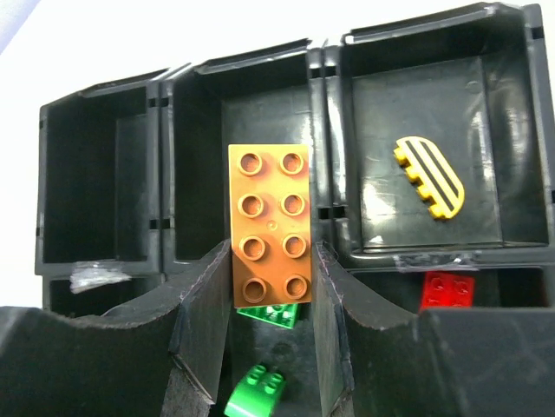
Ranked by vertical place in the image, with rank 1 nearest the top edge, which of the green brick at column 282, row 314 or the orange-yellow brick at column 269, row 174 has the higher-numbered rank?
the green brick

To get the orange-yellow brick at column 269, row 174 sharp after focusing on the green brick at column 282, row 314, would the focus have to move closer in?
yes

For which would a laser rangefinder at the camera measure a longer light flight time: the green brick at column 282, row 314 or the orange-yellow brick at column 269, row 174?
the green brick

